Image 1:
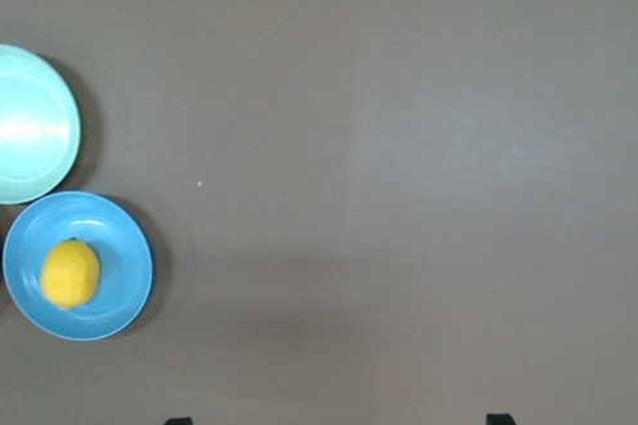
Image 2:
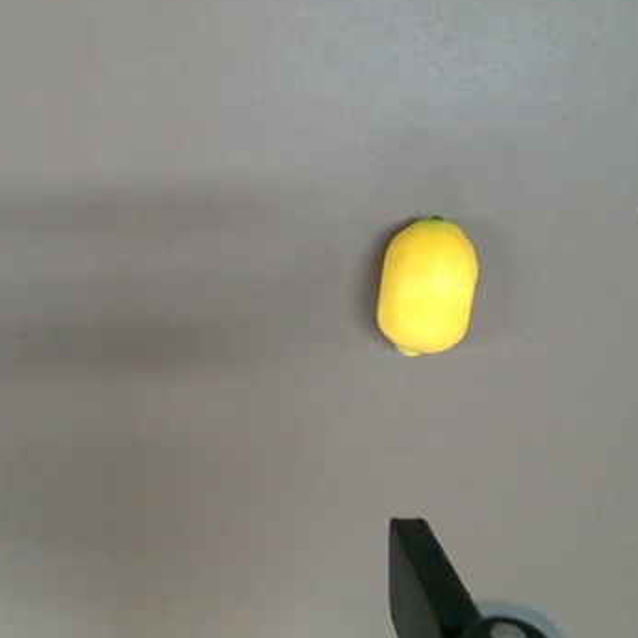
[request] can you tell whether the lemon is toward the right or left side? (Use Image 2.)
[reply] right
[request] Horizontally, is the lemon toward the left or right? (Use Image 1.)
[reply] left
